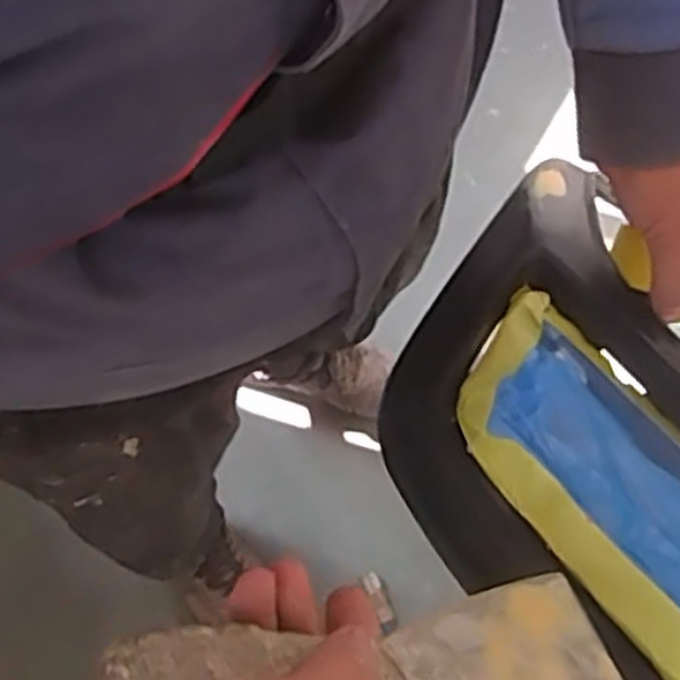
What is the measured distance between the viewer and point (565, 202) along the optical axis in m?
0.544

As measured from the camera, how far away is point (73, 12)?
0.152 metres

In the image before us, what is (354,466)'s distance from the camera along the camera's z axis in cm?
122.2

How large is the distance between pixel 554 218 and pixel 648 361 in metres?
0.115

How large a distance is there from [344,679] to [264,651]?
32mm

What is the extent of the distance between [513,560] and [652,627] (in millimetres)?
70

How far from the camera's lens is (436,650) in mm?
320

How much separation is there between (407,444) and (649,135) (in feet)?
0.641

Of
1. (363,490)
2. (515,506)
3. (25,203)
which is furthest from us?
(363,490)

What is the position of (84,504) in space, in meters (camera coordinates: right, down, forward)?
(-0.142, 0.093, 0.505)

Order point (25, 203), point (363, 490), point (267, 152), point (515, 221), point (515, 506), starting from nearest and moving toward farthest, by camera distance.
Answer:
point (25, 203)
point (267, 152)
point (515, 506)
point (515, 221)
point (363, 490)

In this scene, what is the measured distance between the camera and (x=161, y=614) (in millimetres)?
1178

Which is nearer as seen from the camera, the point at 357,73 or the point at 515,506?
the point at 357,73

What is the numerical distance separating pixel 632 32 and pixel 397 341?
0.863 metres

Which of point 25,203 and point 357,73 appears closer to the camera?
point 25,203

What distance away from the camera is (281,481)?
120.7 centimetres

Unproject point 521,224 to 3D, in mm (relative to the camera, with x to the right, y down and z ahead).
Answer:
(105, -66, 533)

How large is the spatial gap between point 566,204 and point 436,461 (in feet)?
0.587

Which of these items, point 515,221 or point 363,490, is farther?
point 363,490

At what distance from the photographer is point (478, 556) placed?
441mm

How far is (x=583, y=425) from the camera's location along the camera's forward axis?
436 mm

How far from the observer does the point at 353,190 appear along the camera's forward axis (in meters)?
0.318

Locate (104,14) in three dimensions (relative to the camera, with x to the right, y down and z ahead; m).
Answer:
(-0.039, -0.053, 0.154)
